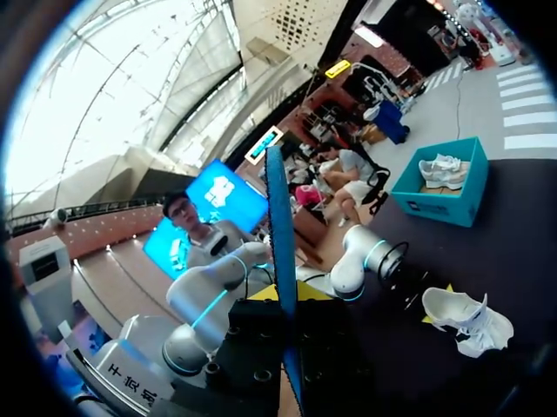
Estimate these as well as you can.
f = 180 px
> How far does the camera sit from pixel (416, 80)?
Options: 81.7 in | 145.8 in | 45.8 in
145.8 in
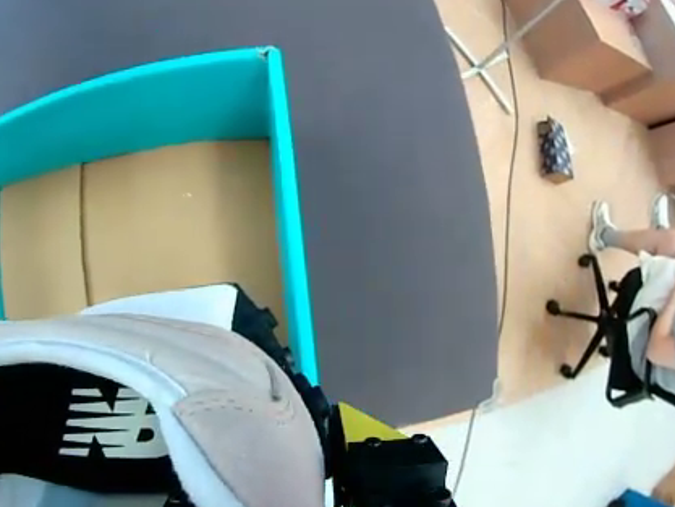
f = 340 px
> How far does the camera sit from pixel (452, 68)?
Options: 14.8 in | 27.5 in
14.8 in
